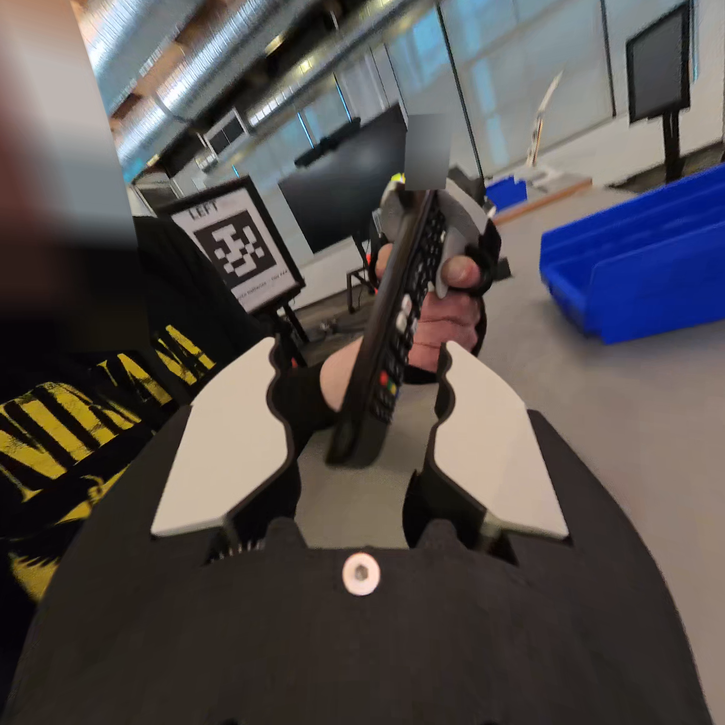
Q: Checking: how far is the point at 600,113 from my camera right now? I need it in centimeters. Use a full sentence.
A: Relative to the camera, the point at 600,113 sits at a depth of 370.7 cm.
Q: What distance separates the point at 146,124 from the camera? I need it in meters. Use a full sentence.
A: The camera is separated from the point at 146,124 by 3.170 m.
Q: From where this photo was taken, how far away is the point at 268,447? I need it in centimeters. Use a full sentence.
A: Looking through the camera, the point at 268,447 is about 7.6 cm away.
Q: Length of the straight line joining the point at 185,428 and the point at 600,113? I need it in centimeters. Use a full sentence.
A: Taking depth into account, the point at 185,428 and the point at 600,113 are 557.9 cm apart.
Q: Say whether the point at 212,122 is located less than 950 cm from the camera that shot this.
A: yes
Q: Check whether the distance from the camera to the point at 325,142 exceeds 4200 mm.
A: no
